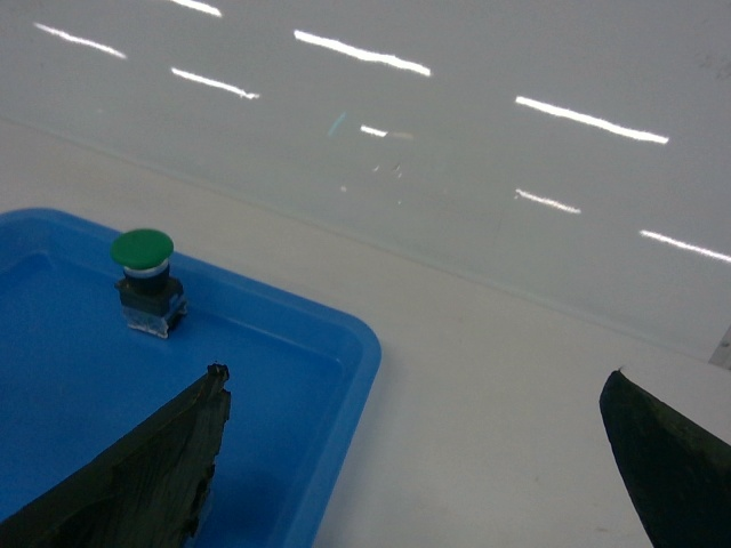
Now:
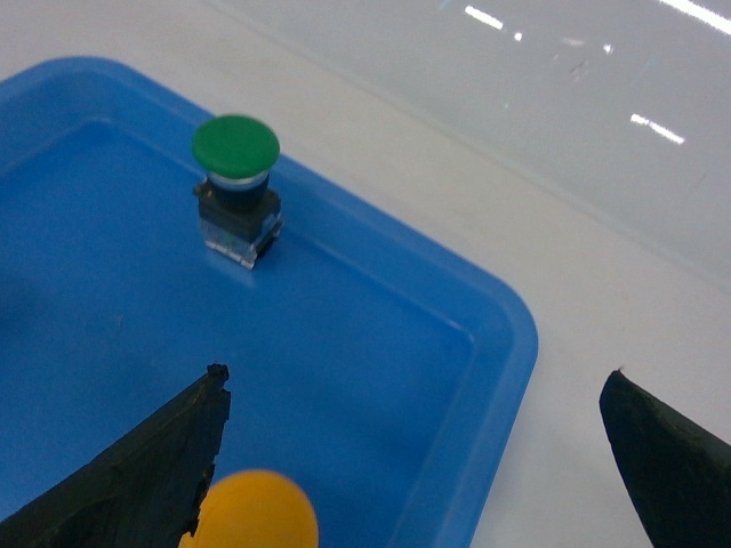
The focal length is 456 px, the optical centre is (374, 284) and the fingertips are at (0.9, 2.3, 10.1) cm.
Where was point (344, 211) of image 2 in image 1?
[235, 288]
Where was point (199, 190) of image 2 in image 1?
[119, 284]
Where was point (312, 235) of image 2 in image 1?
[212, 309]
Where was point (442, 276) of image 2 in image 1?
[309, 320]
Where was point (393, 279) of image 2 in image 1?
[276, 330]
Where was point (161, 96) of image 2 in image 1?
[87, 227]
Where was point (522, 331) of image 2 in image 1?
[368, 345]
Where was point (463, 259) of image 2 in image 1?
[322, 305]
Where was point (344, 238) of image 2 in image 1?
[236, 306]
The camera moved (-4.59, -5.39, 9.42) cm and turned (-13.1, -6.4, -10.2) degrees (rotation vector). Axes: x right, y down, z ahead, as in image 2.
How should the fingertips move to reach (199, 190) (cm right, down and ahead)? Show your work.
Same point in image 1: (119, 284)
Lens distortion: small
Corrected for the turn = (119, 284) rotated by (13.1, 6.4, 10.2) degrees = (187, 141)
Disparity in y = 141 - 190 = -49 px
Pixels from centre = 141 - 284 = -143 px
Depth = (focal length * move down - pixels from centre * move ahead) / disparity = (456 * (-5.39) - (-143) * 9.42) / (-49) = (-2457.84 - (-1347.06)) / (-49) = -1110.78 / (-49) = 22.7 cm
Right of the camera = (x - centre x) * depth / focal length = (199 - 374) * 22.7 / 456 = -8.7 cm
Down from the camera = (y - centre y) * depth / focal length = (190 - 284) * 22.7 / 456 = -4.7 cm
Offset = (right, down, depth) - fingertips = (-8.7, -4.7, 22.7) - (0.9, 2.3, 10.1) = (-9.6, -7.0, 12.6) cm
Between the fingers? no
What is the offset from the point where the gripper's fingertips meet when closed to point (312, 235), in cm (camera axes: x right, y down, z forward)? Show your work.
Same point in image 1: (212, 309)
Lens distortion: small
Corrected for the turn = (212, 309) rotated by (13.1, 6.4, 10.2) degrees = (272, 181)
Disparity in y = 181 - 235 = -54 px
Pixels from centre = 181 - 284 = -103 px
Depth = (focal length * move down - pixels from centre * move ahead) / disparity = (456 * (-5.39) - (-103) * 9.42) / (-54) = (-2457.84 - (-970.26)) / (-54) = -1487.58 / (-54) = 27.5 cm
Right of the camera = (x - centre x) * depth / focal length = (312 - 374) * 27.5 / 456 = -3.7 cm
Down from the camera = (y - centre y) * depth / focal length = (235 - 284) * 27.5 / 456 = -3.0 cm
Offset = (right, down, depth) - fingertips = (-3.7, -3.0, 27.5) - (0.9, 2.3, 10.1) = (-4.6, -5.3, 17.4) cm
Between the fingers? no
